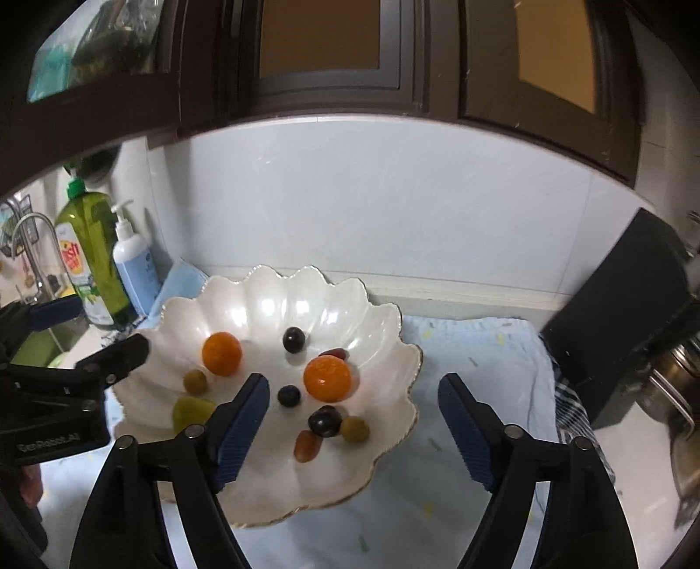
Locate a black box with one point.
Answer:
[625, 332]

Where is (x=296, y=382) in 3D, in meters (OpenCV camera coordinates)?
(-0.057, 0.082, 0.258)

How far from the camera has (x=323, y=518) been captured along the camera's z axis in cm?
15.4

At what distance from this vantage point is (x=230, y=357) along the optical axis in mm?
247

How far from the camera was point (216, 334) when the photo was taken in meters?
0.255

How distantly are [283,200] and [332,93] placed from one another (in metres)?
0.207

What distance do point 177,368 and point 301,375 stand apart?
139mm

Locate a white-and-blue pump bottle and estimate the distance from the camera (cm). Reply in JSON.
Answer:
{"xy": [133, 267], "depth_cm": 28.1}

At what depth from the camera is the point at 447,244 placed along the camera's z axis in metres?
0.296

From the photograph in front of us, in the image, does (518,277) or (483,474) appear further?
(518,277)

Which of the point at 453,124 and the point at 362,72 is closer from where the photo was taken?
the point at 453,124

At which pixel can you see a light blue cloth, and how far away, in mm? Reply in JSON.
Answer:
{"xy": [481, 350], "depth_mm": 284}

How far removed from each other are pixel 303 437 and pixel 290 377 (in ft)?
0.262

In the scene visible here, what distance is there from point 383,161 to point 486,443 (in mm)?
261

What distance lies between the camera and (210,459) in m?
0.061

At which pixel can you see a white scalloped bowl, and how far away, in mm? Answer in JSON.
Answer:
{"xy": [262, 298], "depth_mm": 317}

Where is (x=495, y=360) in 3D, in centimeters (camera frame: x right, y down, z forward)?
(16.0, 6.7, 27.0)

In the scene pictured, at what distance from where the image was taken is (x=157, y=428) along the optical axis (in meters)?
0.171

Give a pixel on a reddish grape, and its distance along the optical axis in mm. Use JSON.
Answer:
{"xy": [307, 446], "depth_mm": 191}

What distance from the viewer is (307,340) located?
30.0 cm

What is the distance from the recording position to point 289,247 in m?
0.321

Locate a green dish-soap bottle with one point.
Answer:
(94,267)

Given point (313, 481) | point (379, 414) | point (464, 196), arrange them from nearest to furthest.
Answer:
point (313, 481)
point (379, 414)
point (464, 196)
